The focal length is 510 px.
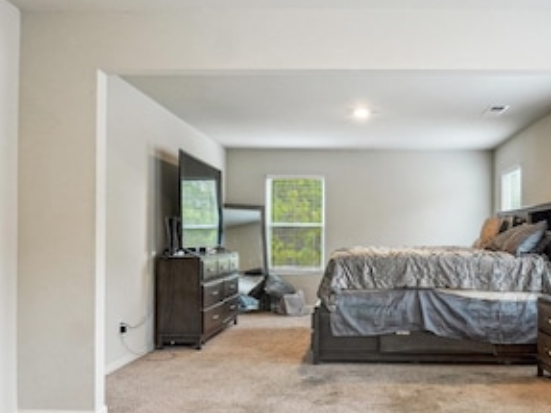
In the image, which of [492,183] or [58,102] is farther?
[492,183]

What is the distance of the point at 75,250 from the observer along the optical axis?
10.2ft

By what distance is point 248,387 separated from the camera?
11.9 ft

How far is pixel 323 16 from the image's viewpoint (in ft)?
9.65

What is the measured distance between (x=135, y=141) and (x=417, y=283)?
2.79 meters

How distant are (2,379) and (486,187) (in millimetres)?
6398

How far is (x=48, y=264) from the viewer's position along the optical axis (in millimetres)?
3128

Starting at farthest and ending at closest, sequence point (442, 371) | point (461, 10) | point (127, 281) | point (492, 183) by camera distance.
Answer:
point (492, 183)
point (127, 281)
point (442, 371)
point (461, 10)

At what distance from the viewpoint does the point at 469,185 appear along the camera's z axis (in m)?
7.30

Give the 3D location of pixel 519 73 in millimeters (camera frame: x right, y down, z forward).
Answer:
(1418, -763, 2825)

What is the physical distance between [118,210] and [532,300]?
355 cm

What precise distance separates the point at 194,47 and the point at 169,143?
2670mm

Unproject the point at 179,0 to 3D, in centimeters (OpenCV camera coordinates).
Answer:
(-48, -110, 299)

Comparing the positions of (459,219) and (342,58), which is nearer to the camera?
(342,58)

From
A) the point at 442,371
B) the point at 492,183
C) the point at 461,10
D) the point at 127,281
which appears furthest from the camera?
the point at 492,183

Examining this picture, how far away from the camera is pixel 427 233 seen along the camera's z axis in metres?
7.41

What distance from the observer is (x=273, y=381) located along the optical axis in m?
3.76

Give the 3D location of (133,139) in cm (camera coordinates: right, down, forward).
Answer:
(-120, -57, 484)

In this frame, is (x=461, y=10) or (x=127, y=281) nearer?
(x=461, y=10)

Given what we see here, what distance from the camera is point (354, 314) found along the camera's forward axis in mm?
4205

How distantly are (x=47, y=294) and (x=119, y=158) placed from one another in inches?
69.2

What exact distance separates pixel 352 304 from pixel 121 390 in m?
1.84

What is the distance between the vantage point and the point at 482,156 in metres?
7.29
